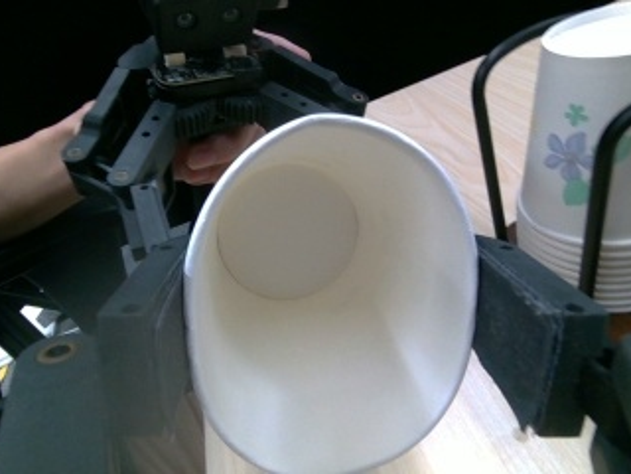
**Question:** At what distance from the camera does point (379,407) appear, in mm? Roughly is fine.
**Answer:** 97 millimeters

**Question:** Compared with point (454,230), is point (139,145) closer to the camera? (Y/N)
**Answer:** N

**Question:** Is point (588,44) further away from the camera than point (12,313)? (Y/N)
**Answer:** N

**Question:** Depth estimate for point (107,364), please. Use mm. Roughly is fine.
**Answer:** 63 millimeters

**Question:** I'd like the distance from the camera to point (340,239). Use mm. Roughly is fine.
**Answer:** 162 millimeters

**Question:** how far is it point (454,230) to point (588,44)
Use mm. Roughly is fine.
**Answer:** 124 millimeters

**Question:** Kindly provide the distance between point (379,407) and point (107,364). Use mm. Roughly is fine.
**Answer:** 60 millimeters

